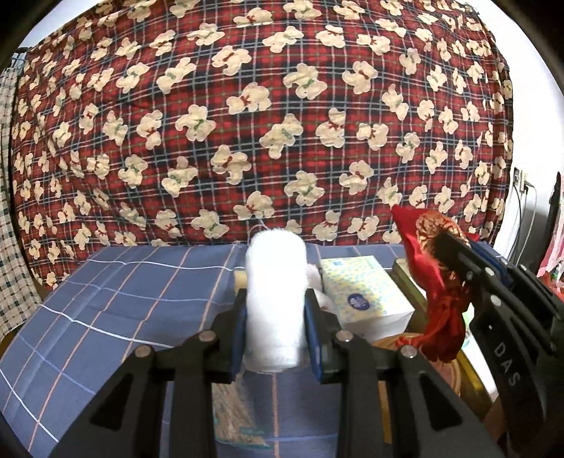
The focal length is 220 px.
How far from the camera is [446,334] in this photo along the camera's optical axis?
0.078 metres

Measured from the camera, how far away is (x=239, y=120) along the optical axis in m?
0.327

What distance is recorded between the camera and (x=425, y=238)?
121mm

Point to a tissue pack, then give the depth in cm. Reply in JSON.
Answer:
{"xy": [363, 292], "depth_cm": 23.0}

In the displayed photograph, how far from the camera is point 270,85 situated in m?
0.303

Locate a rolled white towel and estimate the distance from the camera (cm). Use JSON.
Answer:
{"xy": [275, 303], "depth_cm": 9.8}

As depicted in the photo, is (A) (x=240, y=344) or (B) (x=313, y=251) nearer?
(A) (x=240, y=344)

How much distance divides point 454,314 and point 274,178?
356 mm

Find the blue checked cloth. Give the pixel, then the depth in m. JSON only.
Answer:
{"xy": [123, 299], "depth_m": 0.273}

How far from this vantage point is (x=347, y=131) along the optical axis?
1.155 ft

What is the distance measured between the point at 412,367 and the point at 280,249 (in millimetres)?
87

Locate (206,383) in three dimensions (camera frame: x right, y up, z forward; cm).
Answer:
(-2.2, -4.6, 5.6)

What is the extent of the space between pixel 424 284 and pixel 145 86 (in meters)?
0.500

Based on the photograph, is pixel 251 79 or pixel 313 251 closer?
pixel 251 79

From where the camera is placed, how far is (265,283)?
0.105m

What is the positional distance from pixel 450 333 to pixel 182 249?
17.88 inches

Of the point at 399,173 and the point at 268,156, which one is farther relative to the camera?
the point at 399,173

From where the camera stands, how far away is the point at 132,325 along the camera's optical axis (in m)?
0.229

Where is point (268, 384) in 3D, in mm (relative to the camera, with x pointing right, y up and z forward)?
(-7, -143, 181)

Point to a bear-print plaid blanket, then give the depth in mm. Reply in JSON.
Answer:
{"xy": [264, 123], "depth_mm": 334}

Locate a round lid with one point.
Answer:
(388, 344)

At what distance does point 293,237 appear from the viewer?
0.126 m
